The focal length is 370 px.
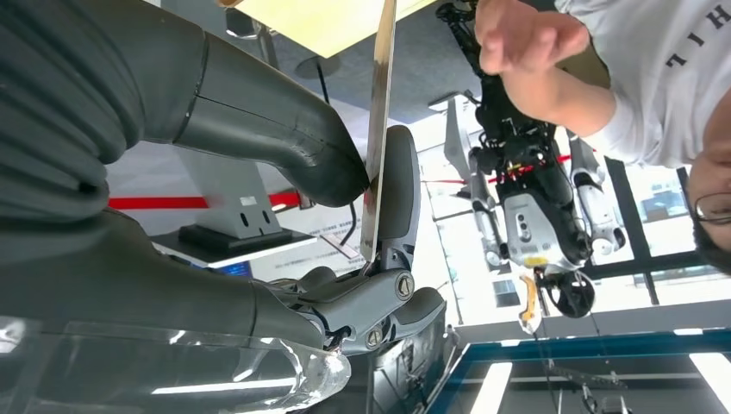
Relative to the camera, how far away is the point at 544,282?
1861mm

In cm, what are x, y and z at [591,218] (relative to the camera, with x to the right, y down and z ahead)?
(94.7, 2.9, 153.6)

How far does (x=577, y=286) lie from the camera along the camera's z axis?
5.940ft

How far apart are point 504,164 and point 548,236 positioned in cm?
43.1

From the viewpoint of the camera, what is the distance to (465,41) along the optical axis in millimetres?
2183

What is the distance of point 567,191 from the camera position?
1667 millimetres

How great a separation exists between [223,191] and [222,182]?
0.046 m

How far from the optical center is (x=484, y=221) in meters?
2.068

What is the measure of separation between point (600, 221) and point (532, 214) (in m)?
0.282

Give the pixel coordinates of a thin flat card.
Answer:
(377, 129)

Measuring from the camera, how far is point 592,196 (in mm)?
1519

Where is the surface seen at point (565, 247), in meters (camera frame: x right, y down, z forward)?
(0.896, 0.158, 1.641)

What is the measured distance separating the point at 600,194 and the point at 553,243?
0.287 meters

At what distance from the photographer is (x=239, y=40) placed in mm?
2088

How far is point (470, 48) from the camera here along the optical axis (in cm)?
217.8
